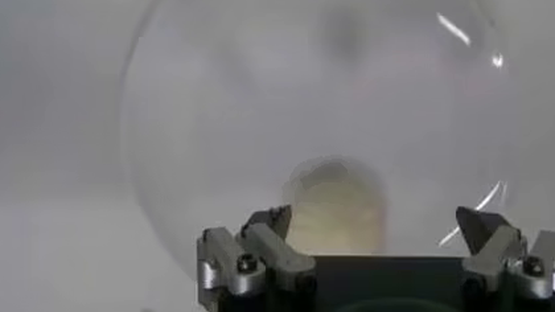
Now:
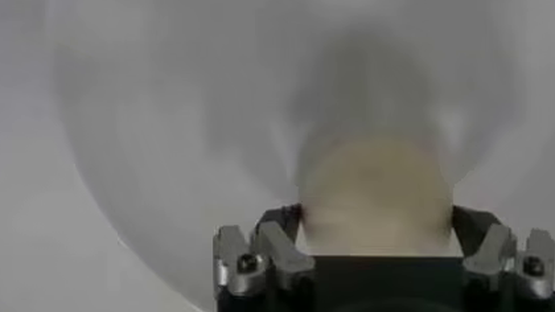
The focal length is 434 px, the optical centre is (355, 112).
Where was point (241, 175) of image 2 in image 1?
[241, 219]
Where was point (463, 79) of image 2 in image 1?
[392, 158]
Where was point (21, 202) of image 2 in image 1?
[89, 235]
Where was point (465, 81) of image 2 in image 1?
[394, 159]
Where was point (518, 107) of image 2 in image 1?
[429, 177]
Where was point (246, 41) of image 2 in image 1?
[249, 130]
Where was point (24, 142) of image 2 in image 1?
[95, 193]
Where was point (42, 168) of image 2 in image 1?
[105, 212]
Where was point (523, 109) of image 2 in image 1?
[433, 178]
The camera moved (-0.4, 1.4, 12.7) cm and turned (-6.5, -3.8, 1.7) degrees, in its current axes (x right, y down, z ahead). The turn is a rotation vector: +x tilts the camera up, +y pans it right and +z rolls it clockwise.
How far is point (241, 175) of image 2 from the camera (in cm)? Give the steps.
Same point in image 1: (241, 219)
Lens distortion: small
Corrected for the turn = (241, 219) rotated by (6.5, 3.8, -1.7) degrees = (276, 170)
Shift in x = 276 - 241 = 35 px
Pixels from centre = 276 - 355 = -79 px
Depth = (focal length · move right - pixels from centre · move ahead) / shift = (434 · (-0.4) - (-79) · 12.7) / 35 = (-173.6 - (-1003.3)) / 35 = 829.7 / 35 = 23.7 cm
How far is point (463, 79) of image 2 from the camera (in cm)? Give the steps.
Same point in image 1: (392, 158)
Lens distortion: small
Corrected for the turn = (392, 158) rotated by (6.5, 3.8, -1.7) degrees = (422, 107)
Shift in x = 422 - 463 = -41 px
Pixels from centre = 422 - 355 = 67 px
Depth = (focal length · move right - pixels from centre · move ahead) / shift = (434 · (-0.4) - 67 · 12.7) / (-41) = (-173.6 - 850.9) / (-41) = -1024.5 / (-41) = 25.0 cm
